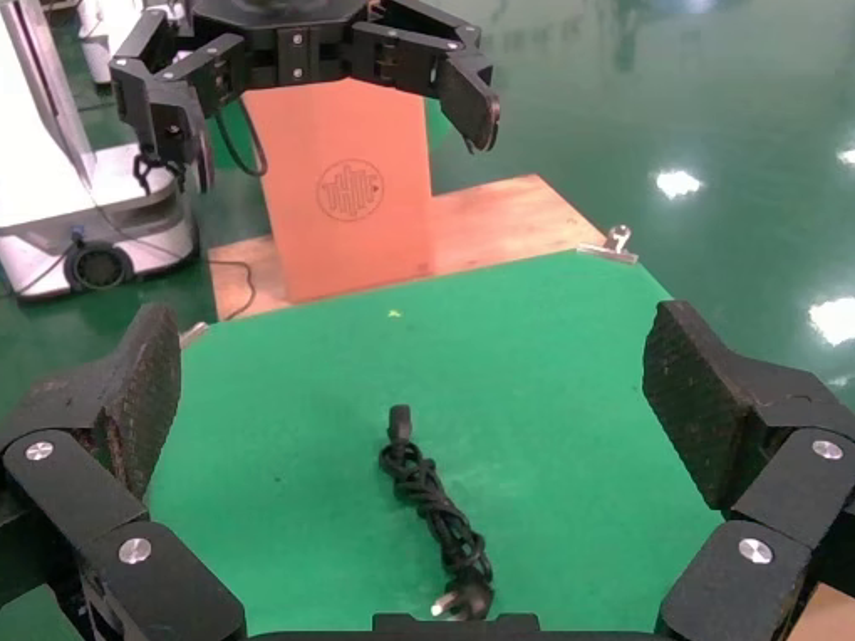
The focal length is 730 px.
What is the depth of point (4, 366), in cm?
191.4
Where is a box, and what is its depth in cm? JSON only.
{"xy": [342, 138], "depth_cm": 153.6}
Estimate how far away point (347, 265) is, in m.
1.71
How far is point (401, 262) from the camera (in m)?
1.73
